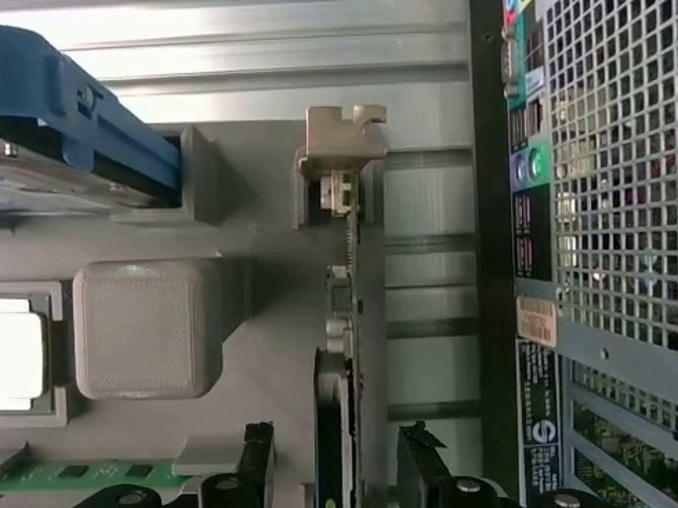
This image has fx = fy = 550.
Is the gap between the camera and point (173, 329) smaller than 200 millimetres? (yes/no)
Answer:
Yes
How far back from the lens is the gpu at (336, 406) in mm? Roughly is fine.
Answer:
175 millimetres
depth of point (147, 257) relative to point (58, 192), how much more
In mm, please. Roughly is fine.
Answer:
82 millimetres
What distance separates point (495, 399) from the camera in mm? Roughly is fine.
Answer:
245 millimetres
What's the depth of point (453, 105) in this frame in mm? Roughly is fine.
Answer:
258 millimetres
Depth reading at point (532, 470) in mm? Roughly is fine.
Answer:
244 millimetres
